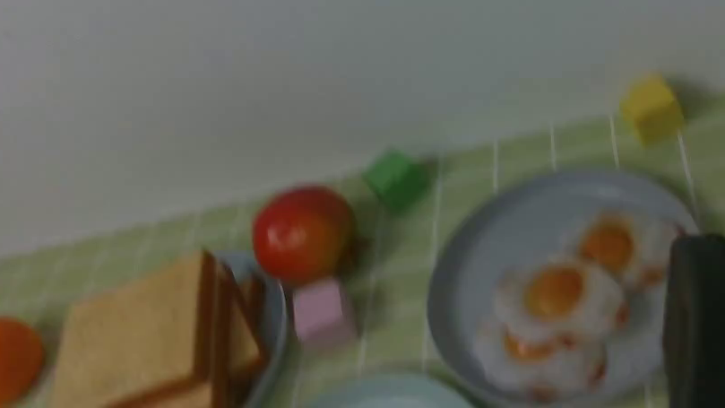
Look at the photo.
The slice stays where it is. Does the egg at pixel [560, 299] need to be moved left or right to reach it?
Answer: Left
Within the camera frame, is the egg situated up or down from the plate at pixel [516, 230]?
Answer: Down
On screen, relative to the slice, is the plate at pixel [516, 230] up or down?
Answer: Up
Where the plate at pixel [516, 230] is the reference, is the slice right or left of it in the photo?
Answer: Left
